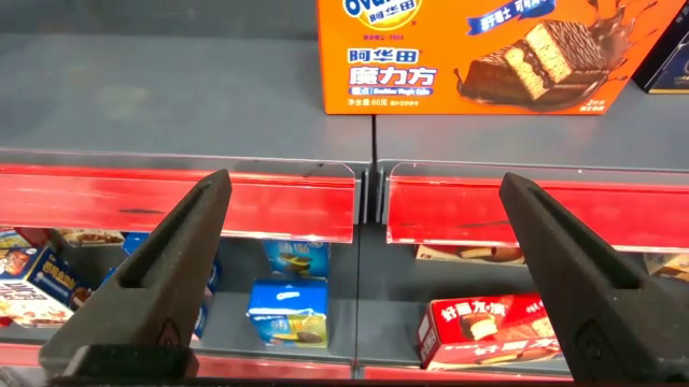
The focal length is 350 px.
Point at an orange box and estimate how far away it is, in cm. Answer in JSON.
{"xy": [424, 57], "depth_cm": 19.1}
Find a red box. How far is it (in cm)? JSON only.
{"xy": [479, 331], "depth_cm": 43.2}
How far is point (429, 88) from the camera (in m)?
0.20
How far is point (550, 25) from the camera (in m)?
0.18
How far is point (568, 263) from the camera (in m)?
0.09
